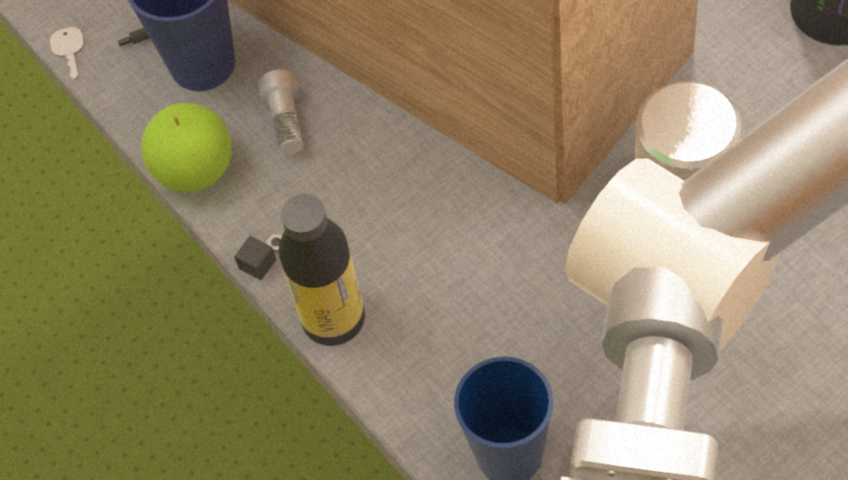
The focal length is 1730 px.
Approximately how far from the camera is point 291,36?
142.4cm

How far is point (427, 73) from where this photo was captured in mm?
1308

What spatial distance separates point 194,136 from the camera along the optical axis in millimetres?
1316

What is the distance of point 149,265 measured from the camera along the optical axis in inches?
95.35

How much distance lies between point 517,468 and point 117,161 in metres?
1.450

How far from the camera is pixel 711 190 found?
1.080 m

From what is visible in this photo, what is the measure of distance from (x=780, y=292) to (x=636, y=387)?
0.893 feet

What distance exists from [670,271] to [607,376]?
201 millimetres

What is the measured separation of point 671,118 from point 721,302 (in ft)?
0.683

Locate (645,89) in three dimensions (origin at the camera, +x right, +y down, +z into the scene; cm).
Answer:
(17.2, -11.7, 134.1)

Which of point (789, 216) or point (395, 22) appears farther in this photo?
point (395, 22)

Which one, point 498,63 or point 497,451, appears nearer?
point 497,451

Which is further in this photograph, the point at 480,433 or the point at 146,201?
the point at 146,201

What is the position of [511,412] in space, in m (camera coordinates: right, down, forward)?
(0.062, 0.122, 1.221)

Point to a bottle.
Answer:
(320,272)

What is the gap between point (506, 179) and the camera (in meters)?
1.346

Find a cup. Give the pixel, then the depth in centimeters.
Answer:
(505,416), 122.6 centimeters

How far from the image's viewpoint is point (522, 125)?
4.162 feet

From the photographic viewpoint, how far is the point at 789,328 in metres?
1.262
